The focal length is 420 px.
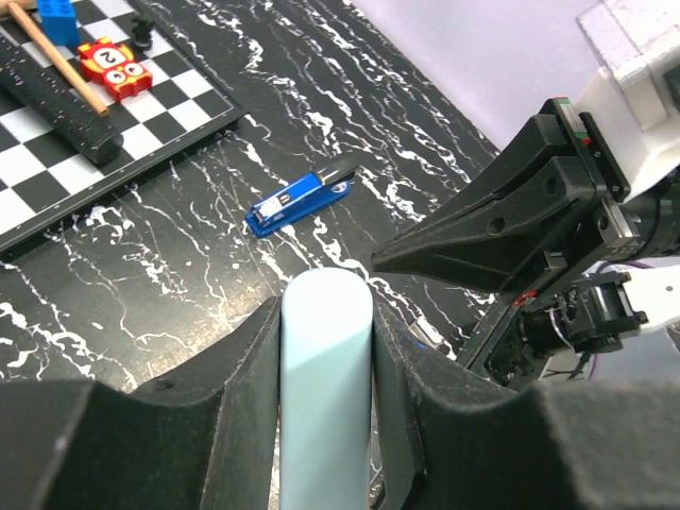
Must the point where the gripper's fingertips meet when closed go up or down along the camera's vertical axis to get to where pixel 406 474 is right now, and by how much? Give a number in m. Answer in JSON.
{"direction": "down", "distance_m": 0.022}

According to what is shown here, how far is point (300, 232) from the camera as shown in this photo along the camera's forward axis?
1.644 ft

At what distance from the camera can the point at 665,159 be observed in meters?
0.162

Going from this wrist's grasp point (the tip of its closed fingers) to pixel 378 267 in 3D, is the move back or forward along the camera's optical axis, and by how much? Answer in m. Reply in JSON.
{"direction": "forward", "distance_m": 0.105}

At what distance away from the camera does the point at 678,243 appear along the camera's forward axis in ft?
0.710

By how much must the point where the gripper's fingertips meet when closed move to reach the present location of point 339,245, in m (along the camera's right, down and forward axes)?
(0.011, -0.033, 0.365)

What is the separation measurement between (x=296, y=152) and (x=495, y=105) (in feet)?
1.263

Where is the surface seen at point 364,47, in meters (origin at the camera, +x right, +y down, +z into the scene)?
(0.055, -0.357, 0.700)

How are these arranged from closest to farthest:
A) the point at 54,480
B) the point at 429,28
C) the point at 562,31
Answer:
the point at 54,480 < the point at 562,31 < the point at 429,28

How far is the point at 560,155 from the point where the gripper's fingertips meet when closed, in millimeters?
135

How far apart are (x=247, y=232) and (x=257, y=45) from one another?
312 mm

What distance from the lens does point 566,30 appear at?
591 millimetres

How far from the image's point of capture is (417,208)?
0.590 m

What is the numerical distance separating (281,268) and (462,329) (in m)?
0.247

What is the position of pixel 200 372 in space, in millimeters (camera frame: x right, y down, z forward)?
(-26, 22, 81)

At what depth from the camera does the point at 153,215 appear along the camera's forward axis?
441 millimetres

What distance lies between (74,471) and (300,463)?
0.102m

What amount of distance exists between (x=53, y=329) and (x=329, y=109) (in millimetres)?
443

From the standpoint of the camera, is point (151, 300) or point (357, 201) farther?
point (357, 201)

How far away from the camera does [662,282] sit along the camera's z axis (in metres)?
0.425

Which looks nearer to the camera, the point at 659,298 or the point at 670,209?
the point at 670,209

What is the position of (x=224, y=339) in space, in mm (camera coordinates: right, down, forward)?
(-26, 20, 101)

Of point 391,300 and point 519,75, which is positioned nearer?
point 391,300

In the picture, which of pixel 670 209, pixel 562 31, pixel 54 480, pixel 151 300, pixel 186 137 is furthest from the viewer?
pixel 562 31

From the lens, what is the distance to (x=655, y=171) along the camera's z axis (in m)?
0.167

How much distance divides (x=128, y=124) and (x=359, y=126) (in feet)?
1.030

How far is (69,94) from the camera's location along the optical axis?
15.87 inches
